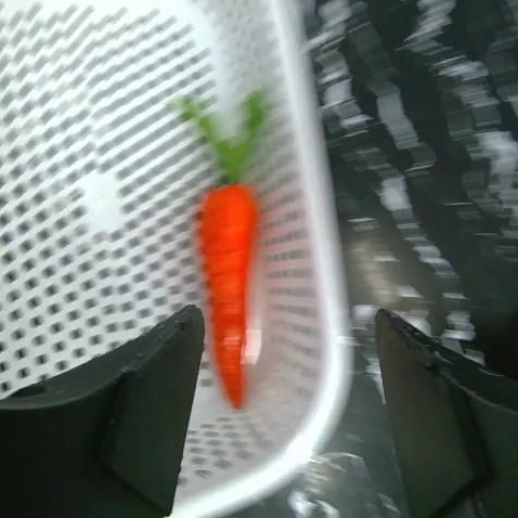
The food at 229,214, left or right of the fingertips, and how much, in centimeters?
left: 4.1
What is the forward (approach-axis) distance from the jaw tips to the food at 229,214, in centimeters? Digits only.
10.9
